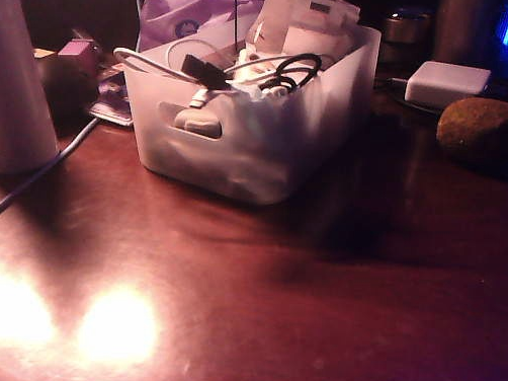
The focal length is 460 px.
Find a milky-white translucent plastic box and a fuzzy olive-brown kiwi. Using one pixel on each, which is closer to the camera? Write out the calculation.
Milky-white translucent plastic box: pixel (267, 140), depth: about 32.4 cm
Fuzzy olive-brown kiwi: pixel (480, 130), depth: about 37.5 cm
Comparison: 32.4 < 37.5
Closer: milky-white translucent plastic box
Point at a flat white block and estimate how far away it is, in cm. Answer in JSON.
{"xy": [448, 84], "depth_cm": 49.1}
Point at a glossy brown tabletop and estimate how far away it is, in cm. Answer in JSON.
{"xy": [338, 323], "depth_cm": 26.1}
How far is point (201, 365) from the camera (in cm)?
23.8
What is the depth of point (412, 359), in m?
0.242
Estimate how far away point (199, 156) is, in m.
0.355
